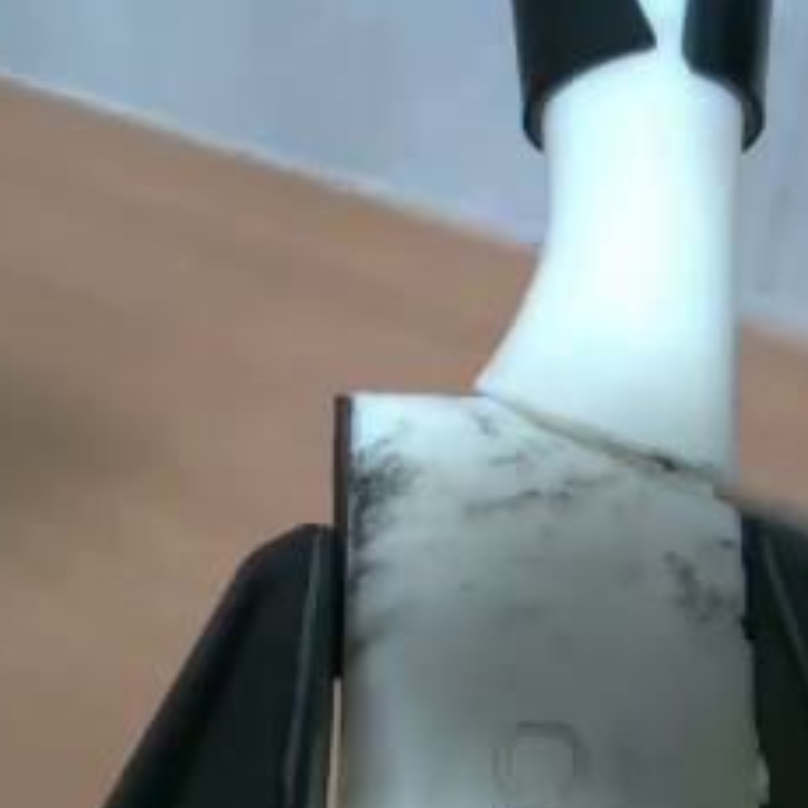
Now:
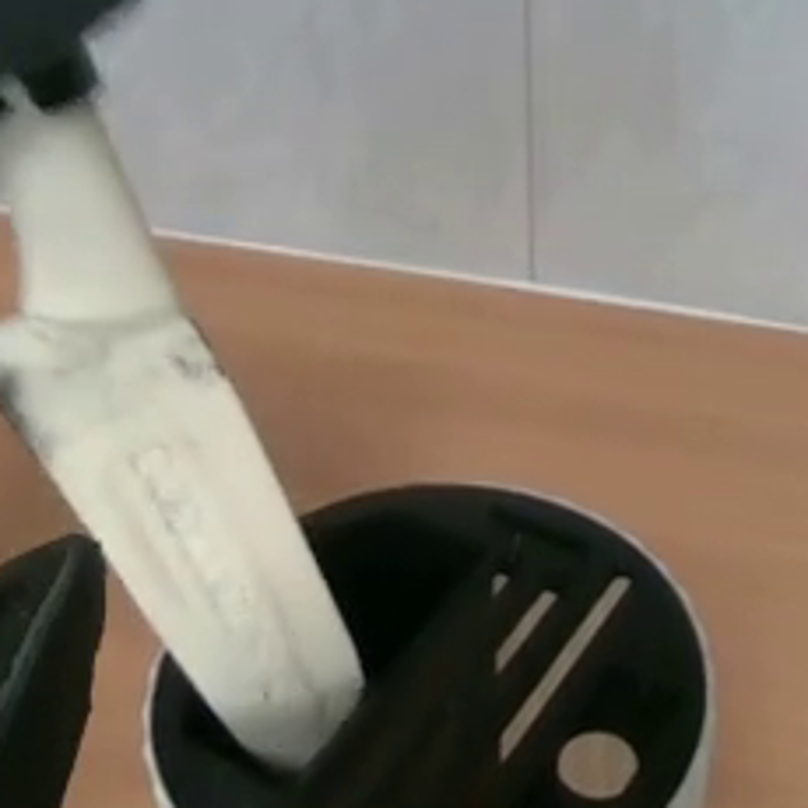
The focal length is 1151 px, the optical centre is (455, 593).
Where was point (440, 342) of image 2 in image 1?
hidden
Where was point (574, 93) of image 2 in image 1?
out of view
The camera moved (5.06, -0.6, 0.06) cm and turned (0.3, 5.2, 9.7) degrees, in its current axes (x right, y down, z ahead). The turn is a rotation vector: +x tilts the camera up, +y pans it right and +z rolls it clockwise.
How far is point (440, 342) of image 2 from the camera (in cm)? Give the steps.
Same point in image 1: hidden, so can't triangulate
Depth ≈ 74.7 cm
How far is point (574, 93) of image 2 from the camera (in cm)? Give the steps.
Same point in image 1: out of view, so can't triangulate
Depth ≈ 64.6 cm
